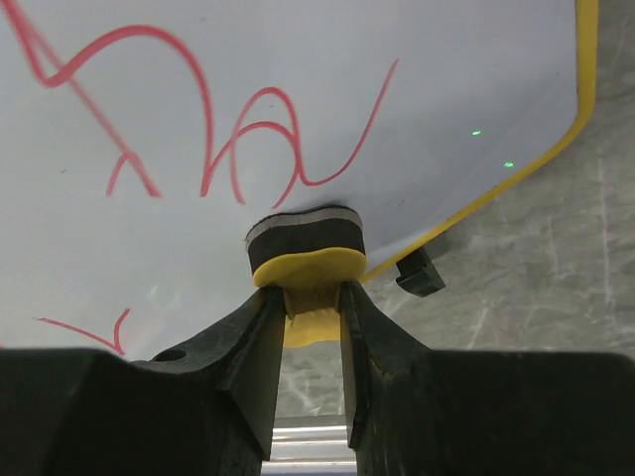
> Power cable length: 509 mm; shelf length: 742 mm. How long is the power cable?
509 mm
> How far does point (351, 169) lie from the point of view of this shot? Report lengths in inches.
around 4.6 in
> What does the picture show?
A black gripper holds a yellow and black eraser against a white board with red scribbles and a yellow edge, above a grey surface.
> What's the depth to the red scribbles at (209, 134)? Report lengths in inches.
around 3.7 in
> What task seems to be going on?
Wiping marks off a whiteboard
> Any idea how far the red scribbles at (209, 134) is from the whiteboard at (417, 89)? Report lengths in inches.
around 2.1 in
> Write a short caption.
A gripper holding an eraser on a whiteboard marked in red.
